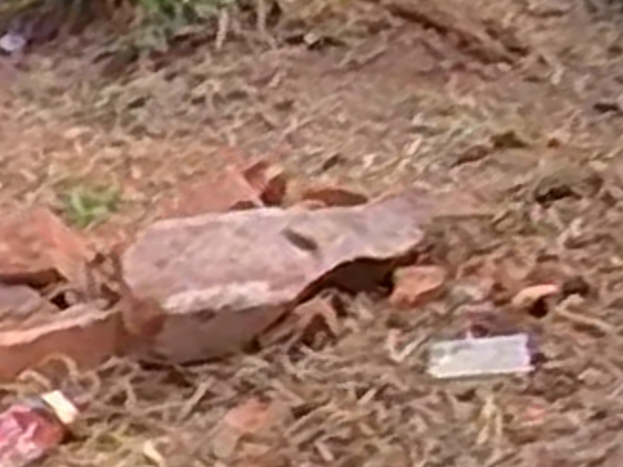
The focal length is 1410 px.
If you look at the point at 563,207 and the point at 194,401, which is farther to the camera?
the point at 563,207

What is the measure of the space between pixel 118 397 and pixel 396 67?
51.2cm

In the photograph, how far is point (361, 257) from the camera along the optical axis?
0.809m

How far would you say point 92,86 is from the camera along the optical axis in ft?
4.075

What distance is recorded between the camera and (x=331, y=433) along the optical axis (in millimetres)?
692

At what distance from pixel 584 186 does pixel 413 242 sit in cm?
18.0

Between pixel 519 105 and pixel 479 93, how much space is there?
0.110ft

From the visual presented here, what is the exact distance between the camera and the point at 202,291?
77.1cm

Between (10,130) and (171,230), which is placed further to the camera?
(10,130)

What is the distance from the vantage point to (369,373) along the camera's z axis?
0.734m

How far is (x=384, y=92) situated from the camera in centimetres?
113.1

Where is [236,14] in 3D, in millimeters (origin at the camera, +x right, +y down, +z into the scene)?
(-64, -189, 1229)

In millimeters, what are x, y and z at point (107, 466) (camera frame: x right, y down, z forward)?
(-99, 114, 695)

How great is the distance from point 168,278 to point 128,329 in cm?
3.6

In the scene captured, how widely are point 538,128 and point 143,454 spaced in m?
0.490

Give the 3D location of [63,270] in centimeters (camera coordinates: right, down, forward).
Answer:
(-14.1, 2.1, 82.1)

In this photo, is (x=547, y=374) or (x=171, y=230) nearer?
(x=547, y=374)

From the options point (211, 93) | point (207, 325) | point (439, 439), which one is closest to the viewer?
point (439, 439)

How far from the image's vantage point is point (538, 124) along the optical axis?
3.513ft

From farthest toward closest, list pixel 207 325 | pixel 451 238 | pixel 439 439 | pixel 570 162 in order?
1. pixel 570 162
2. pixel 451 238
3. pixel 207 325
4. pixel 439 439

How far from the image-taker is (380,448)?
0.677 meters

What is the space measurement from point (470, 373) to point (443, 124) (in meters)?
0.379

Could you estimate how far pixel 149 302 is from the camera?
2.491 ft
